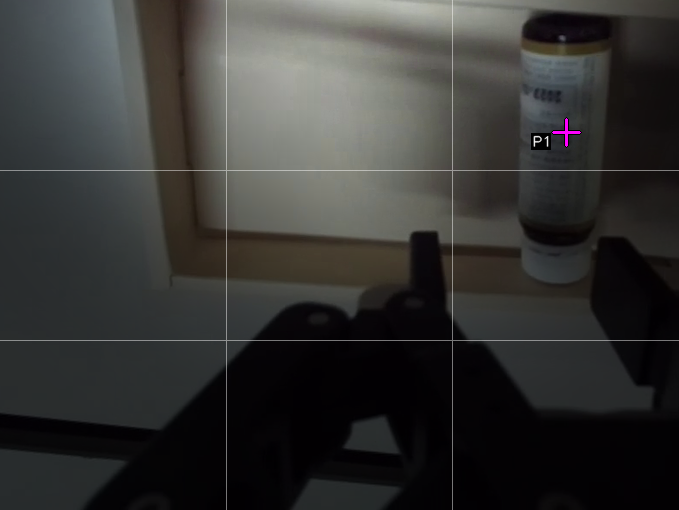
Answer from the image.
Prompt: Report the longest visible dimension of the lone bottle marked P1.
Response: Somewhere around 81 mm.

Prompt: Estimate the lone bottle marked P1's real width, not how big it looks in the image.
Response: It's about 24 mm across.

